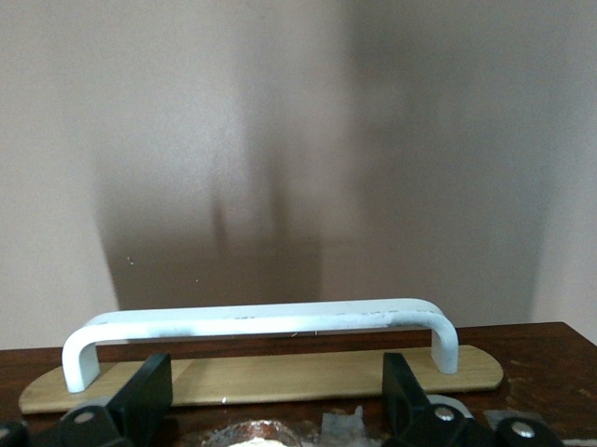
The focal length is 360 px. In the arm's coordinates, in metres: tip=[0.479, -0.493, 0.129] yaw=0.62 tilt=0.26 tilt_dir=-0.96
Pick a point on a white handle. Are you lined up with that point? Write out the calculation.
White handle: at (367, 314)
Going straight down, the gripper lands at: (278, 364)
Offset right in the picture ~ 0.037 m
Offset up in the picture ~ 0.030 m
Picture right, in the arm's axes = (cos(yaw), sin(yaw)) = (cos(0.62), sin(0.62)) = (0.814, 0.581)
Picture up, in the arm's axes = (-sin(yaw), cos(yaw)) = (-0.581, 0.814)
Move = offset right * picture right + offset up * picture up = 0.037 * (0.814, 0.581) + 0.030 * (-0.581, 0.814) = (0.013, 0.046) m
Goal = tip + move = (0.479, -0.493) + (0.013, 0.046) = (0.492, -0.447) m
Distance to move = sqrt(0.013**2 + 0.046**2) = 0.048 m
Lined up (within 0.02 m)? 0.048 >= 0.02, so no
